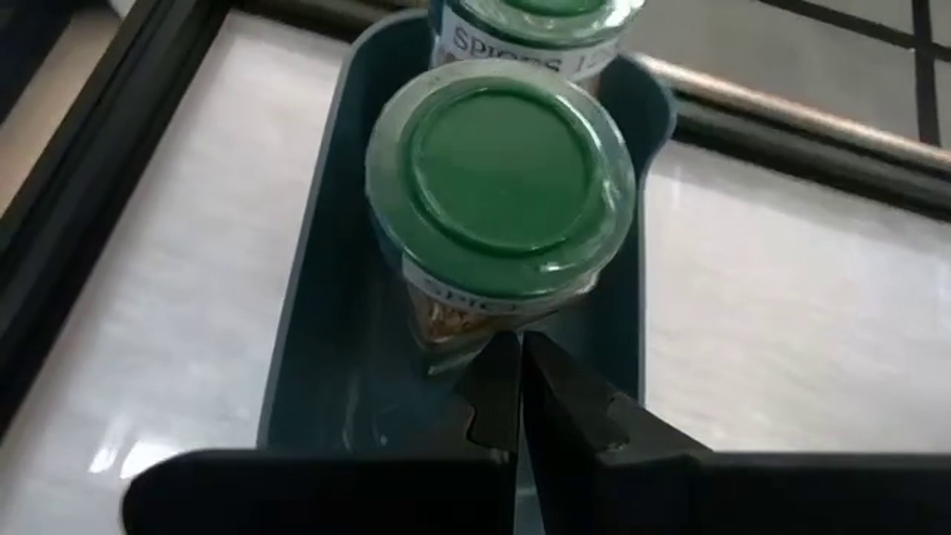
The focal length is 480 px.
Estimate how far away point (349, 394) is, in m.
0.167
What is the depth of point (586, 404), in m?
0.071
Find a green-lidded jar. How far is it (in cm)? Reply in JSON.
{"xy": [500, 170], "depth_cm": 7.8}
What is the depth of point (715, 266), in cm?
20.7
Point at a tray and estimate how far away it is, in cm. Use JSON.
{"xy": [351, 396], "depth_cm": 16.7}
